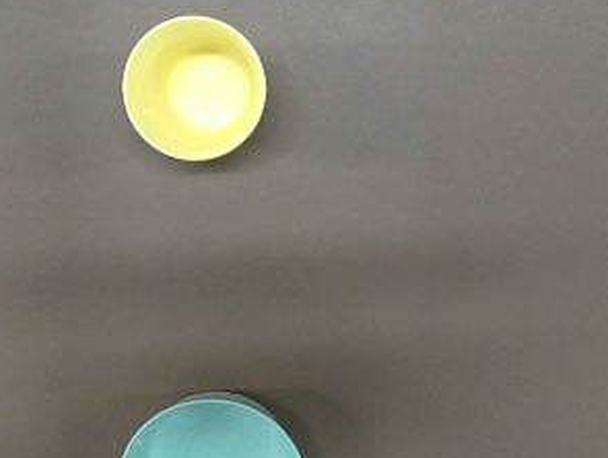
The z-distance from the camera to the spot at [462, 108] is 51.2 cm.
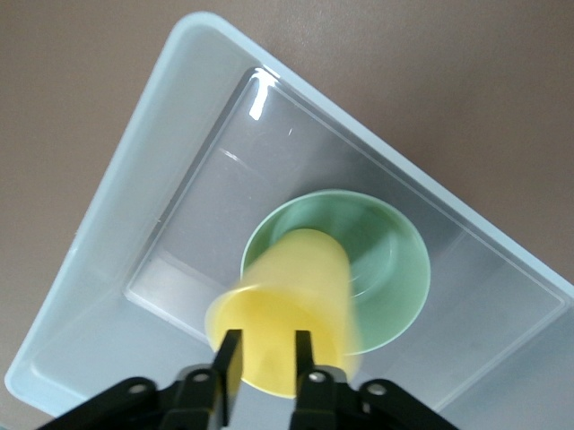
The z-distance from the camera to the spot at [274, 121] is 23.3 cm.
